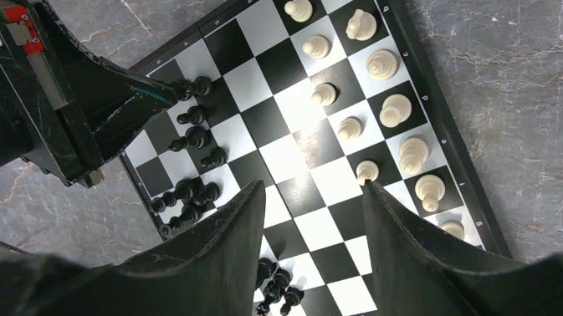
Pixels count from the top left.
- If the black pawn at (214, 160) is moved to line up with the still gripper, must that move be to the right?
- Yes.
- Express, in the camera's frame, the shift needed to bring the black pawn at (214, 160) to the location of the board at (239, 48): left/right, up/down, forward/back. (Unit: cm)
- 2.5 centimeters right, then 8.6 centimeters up, then 2.0 centimeters back.
